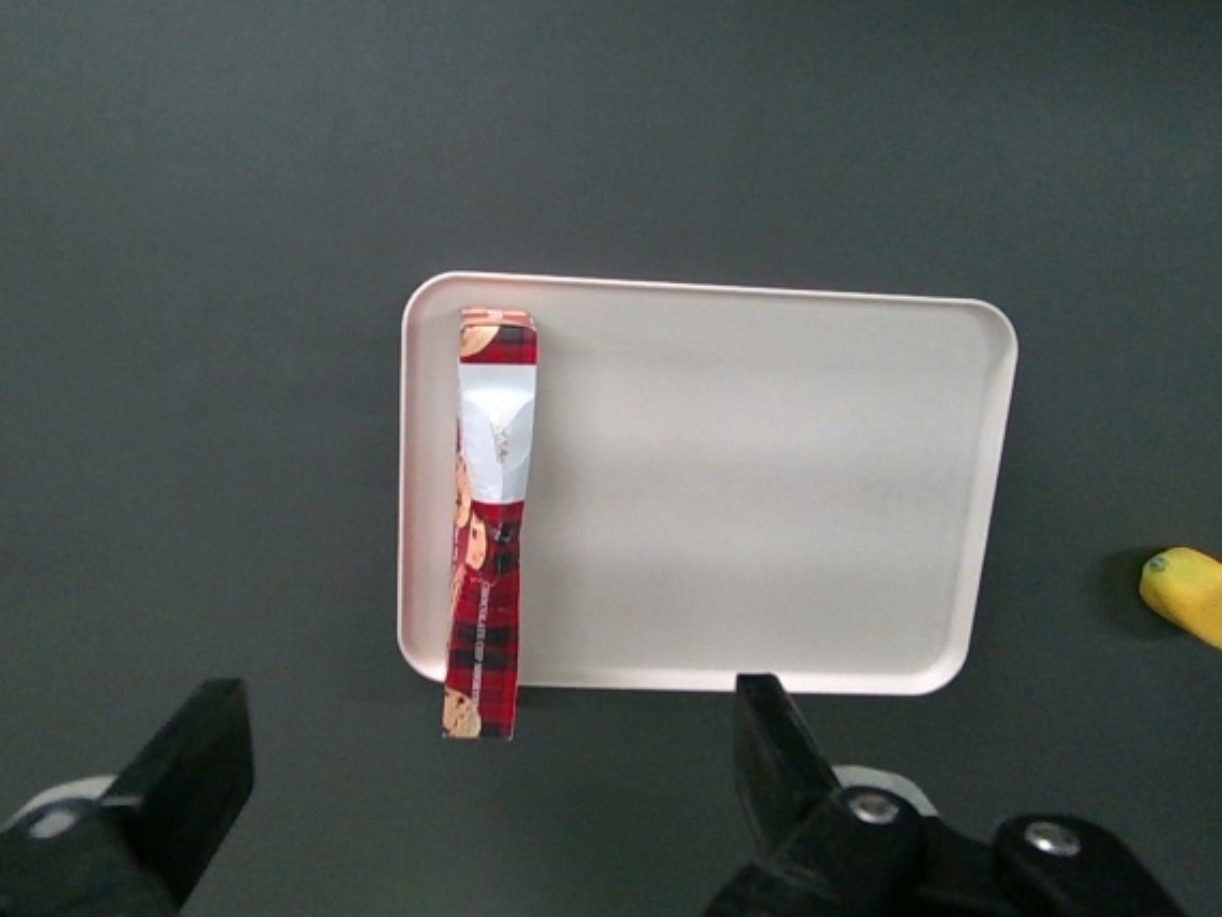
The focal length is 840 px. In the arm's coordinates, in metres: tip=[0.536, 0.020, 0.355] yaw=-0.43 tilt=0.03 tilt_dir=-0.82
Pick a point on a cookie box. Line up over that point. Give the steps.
Cookie box: pixel (490, 531)
Spot straight below the gripper: (504, 427)
Gap right in the image ≈ -0.008 m
Gap up in the image ≈ -0.054 m
Image right, in the arm's axes = (cos(yaw), sin(yaw)) = (cos(-0.43), sin(-0.43)) = (0.909, -0.417)
Image up, in the arm's axes = (-sin(yaw), cos(yaw)) = (0.417, 0.909)
Move = gap right * image right + gap up * image up = -0.008 * (0.909, -0.417) + (-0.054) * (0.417, 0.909) = (-0.030, -0.046) m
Target = tip + move = (0.536, 0.020) + (-0.030, -0.046) = (0.506, -0.026) m
Distance to move = sqrt((-0.030)^2 + (-0.046)^2) = 0.055 m
Already lined up (within 0.02 m)? 0.055 >= 0.02, so no
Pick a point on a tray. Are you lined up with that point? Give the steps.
Tray: pixel (757, 512)
Spot straight below the gripper: (504, 427)
Gap right in the image ≈ 0.152 m
Gap up in the image ≈ -0.071 m
Image right, in the arm's axes = (cos(yaw), sin(yaw)) = (cos(-0.43), sin(-0.43)) = (0.909, -0.417)
Image up, in the arm's axes = (-sin(yaw), cos(yaw)) = (0.417, 0.909)
Move = gap right * image right + gap up * image up = 0.152 * (0.909, -0.417) + (-0.071) * (0.417, 0.909) = (0.109, -0.128) m
Target = tip + move = (0.536, 0.020) + (0.109, -0.128) = (0.645, -0.108) m
Distance to move = sqrt(0.109^2 + (-0.128)^2) = 0.168 m
Lined up (within 0.02 m)? 0.168 >= 0.02, so no
